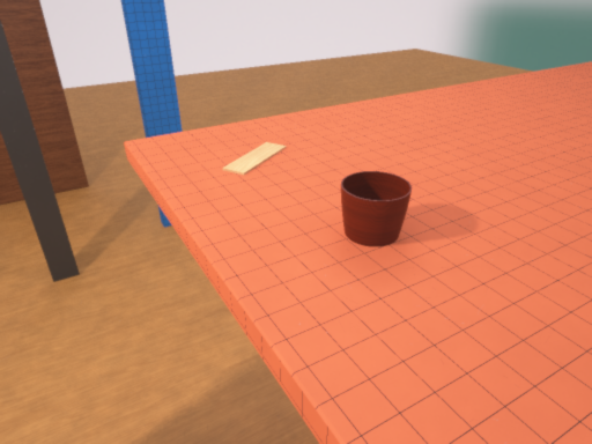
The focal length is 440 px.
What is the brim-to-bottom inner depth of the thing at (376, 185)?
4.9 cm.
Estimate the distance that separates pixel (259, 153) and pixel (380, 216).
27.1 cm.
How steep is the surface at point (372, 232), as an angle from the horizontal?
82 degrees.
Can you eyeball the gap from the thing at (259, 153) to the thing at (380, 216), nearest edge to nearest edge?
16.8 cm.
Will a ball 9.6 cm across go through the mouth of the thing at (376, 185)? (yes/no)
No.
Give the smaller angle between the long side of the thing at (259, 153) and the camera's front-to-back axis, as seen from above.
28 degrees.
